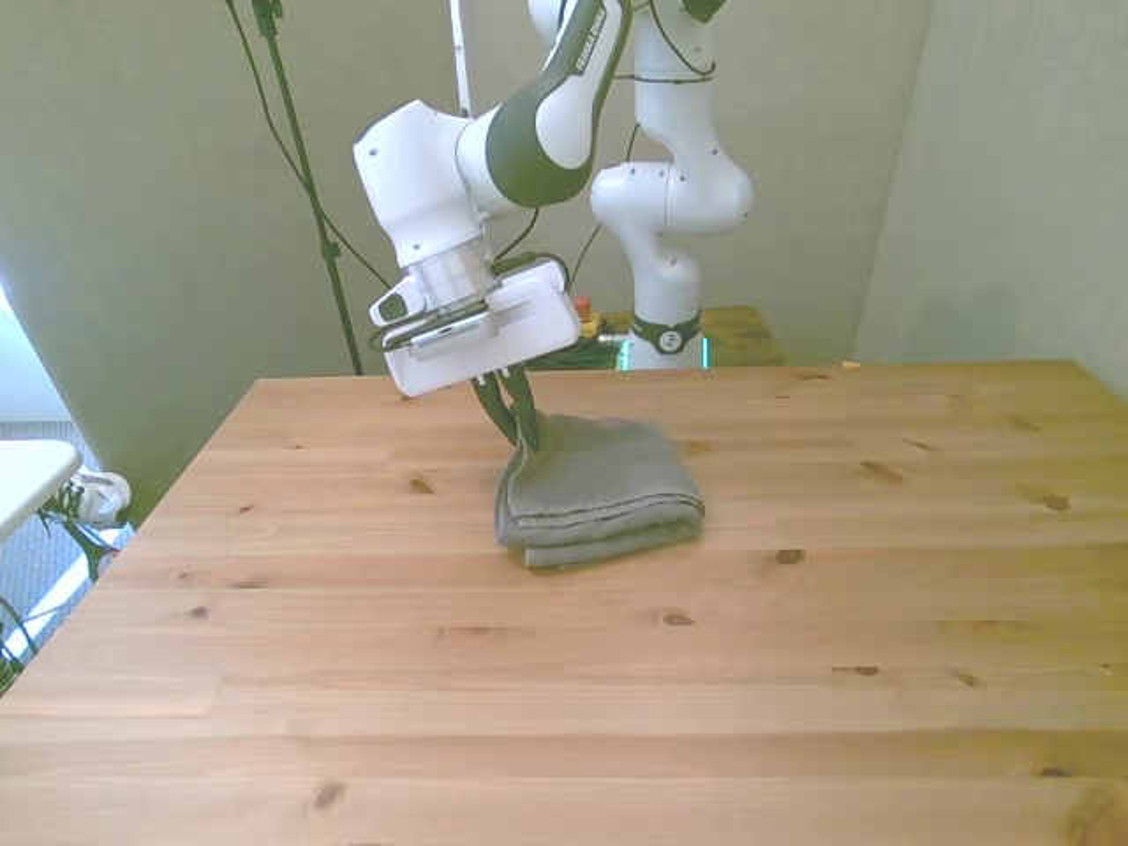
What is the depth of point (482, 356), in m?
0.694
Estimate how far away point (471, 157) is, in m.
0.635
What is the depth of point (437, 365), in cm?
70.6
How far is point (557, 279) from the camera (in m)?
0.663
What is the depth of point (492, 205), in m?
0.662
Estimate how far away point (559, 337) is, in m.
0.671
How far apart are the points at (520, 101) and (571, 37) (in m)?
0.092
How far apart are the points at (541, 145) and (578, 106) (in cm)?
6.0
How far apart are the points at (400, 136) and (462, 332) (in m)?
0.184
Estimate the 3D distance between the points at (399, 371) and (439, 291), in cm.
11.1
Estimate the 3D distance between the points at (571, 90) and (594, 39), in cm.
6.7
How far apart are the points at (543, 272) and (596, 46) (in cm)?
20.8
